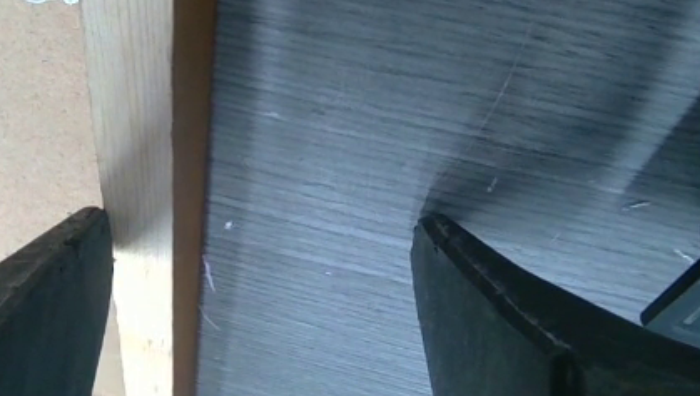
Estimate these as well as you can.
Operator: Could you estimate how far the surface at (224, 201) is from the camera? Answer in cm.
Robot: 16.1 centimeters or so.
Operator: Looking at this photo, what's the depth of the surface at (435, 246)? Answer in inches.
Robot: Looks like 5.1 inches.
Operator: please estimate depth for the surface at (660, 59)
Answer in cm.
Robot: I'd estimate 11.1 centimeters.
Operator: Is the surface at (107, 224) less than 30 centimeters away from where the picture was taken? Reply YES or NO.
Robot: YES
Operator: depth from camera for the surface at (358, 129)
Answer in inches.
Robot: Approximately 5.3 inches.
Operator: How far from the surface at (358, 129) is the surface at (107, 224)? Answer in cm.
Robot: It comes to 5.3 centimeters.
